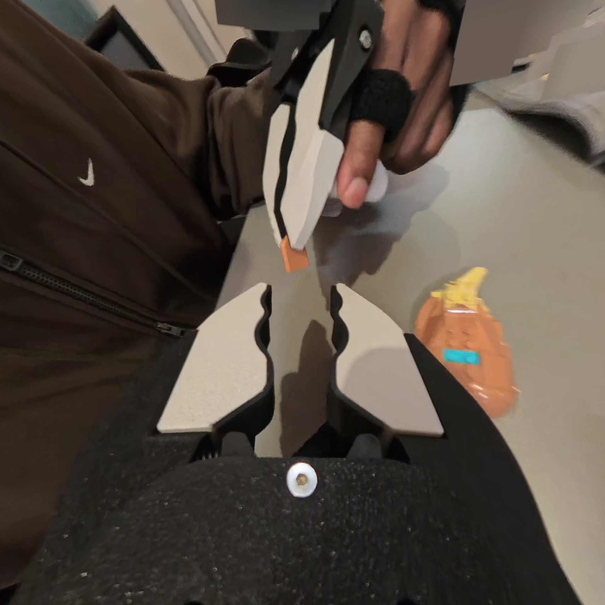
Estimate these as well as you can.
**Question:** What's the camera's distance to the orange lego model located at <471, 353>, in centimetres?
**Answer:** It's roughly 13.4 centimetres from the lens.

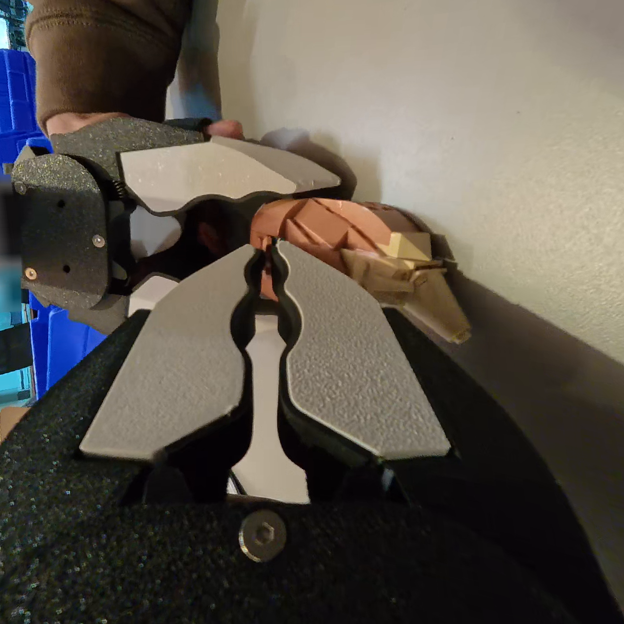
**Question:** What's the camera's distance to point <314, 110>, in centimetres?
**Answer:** It's roughly 17.2 centimetres from the lens.

